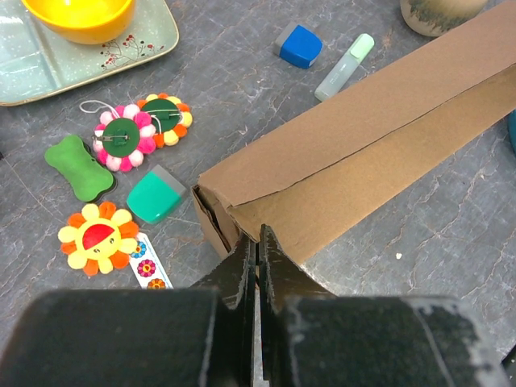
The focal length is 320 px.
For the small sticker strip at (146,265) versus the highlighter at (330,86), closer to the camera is the small sticker strip.
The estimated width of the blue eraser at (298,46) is 53mm.
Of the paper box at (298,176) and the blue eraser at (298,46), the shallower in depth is the paper box.
